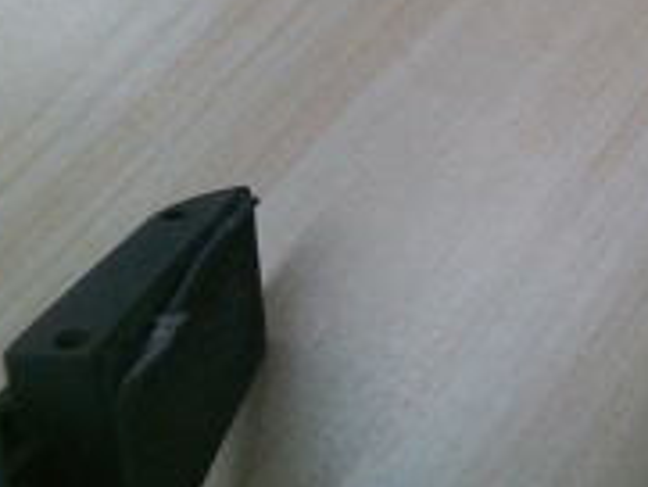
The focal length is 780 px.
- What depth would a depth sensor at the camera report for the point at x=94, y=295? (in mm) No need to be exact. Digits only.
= 74
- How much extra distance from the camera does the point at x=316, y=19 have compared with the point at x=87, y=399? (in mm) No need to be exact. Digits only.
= 66
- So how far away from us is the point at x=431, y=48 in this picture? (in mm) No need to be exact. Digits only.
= 127
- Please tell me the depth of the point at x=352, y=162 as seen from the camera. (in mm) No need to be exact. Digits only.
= 120
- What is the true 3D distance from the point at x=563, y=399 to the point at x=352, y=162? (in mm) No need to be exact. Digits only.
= 47
